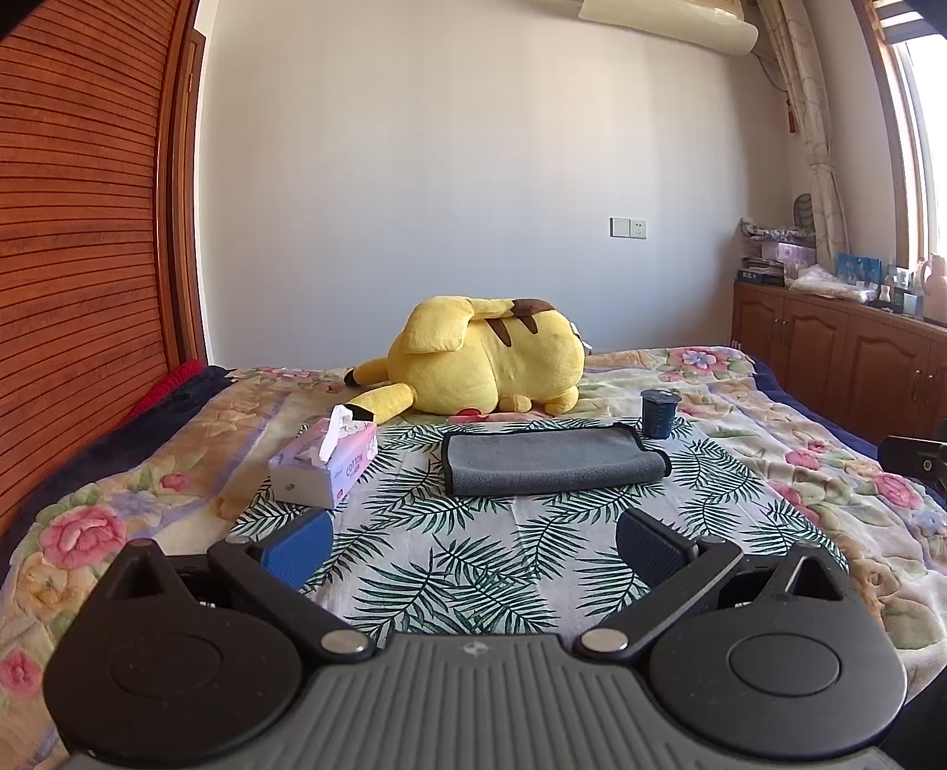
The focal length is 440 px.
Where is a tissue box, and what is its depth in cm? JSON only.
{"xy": [324, 465], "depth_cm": 45.9}
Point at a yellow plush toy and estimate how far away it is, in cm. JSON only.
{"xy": [482, 365], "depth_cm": 79.4}
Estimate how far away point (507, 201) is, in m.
1.609
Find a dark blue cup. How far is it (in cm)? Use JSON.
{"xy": [657, 413], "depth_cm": 64.0}
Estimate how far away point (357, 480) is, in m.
0.533
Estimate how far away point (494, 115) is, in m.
1.476
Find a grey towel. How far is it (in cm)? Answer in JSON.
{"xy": [553, 461], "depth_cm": 56.7}
